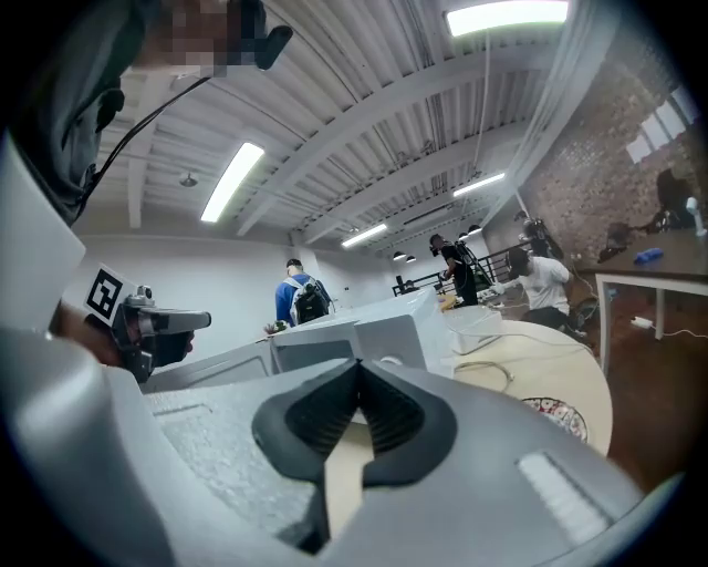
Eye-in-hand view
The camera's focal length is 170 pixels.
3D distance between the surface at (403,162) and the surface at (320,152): 5.2ft
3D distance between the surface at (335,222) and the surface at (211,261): 7.8ft
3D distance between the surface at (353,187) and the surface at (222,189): 7.1ft
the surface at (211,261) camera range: 7.0ft
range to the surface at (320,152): 5.0ft
